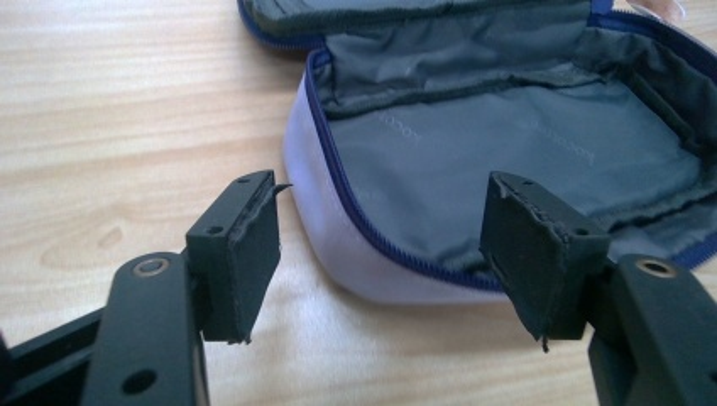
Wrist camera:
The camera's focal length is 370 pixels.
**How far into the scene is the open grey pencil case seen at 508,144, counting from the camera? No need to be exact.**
Its depth is about 185 mm.

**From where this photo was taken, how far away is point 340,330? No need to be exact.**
I'd say 139 mm.

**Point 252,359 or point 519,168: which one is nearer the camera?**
Point 252,359 is closer to the camera.

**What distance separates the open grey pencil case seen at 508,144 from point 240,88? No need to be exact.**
Around 139 mm, point to point.

